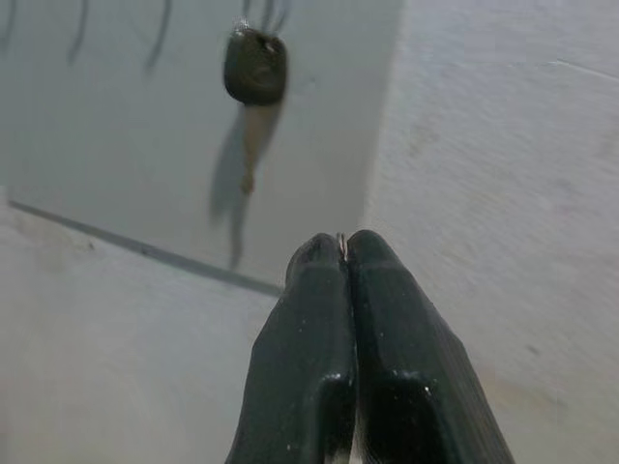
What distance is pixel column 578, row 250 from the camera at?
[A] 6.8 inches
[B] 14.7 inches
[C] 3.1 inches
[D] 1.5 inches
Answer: [A] 6.8 inches
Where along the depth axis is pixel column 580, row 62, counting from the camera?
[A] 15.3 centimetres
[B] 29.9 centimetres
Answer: [A] 15.3 centimetres
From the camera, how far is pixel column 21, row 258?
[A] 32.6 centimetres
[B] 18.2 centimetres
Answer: [A] 32.6 centimetres
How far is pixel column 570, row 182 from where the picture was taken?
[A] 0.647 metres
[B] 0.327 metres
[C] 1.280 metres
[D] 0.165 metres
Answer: [D] 0.165 metres
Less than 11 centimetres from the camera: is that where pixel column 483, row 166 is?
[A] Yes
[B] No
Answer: [B] No
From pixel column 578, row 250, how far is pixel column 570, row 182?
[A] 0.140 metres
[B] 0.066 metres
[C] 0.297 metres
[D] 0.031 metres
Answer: [D] 0.031 metres
